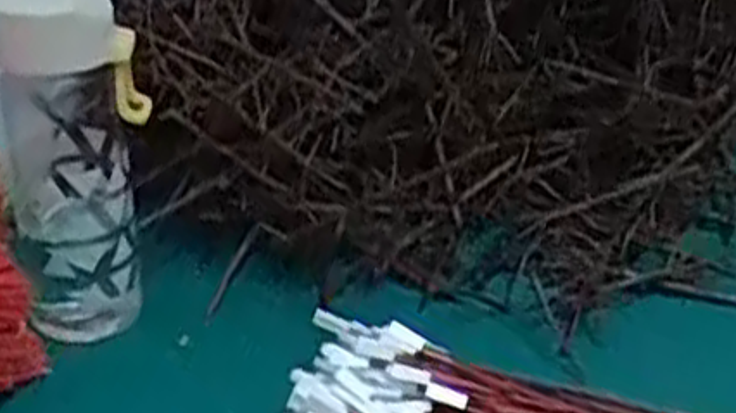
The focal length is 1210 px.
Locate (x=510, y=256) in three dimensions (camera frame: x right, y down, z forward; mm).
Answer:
(82, 29, 690)

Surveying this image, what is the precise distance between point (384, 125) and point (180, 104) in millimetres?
113

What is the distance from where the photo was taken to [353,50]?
664 millimetres

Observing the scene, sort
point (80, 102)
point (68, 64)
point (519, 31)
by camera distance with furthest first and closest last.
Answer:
point (519, 31) > point (80, 102) > point (68, 64)

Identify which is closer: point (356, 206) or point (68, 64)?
point (68, 64)

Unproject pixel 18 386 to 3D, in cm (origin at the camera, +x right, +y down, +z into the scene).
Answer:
(-17.1, 8.8, 59.8)

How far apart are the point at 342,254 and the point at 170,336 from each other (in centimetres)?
10.4

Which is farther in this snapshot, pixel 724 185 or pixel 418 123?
pixel 724 185

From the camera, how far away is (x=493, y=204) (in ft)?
2.242

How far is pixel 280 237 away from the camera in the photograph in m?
0.672

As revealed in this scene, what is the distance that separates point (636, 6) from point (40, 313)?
1.325 ft

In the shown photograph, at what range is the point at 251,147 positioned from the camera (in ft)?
2.154

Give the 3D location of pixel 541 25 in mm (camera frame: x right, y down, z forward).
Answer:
(97, -101, 667)

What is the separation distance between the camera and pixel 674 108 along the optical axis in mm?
704

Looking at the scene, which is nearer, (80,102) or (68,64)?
(68,64)

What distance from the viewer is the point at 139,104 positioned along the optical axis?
591mm

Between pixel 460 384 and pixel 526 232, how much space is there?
0.144 meters

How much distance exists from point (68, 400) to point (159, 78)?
6.87 inches

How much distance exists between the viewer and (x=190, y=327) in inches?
25.24

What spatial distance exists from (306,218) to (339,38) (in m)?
0.101

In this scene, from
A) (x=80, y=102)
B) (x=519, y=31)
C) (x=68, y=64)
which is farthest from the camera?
(x=519, y=31)

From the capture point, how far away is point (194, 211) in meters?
0.665

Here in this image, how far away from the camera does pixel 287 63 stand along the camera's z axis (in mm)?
660
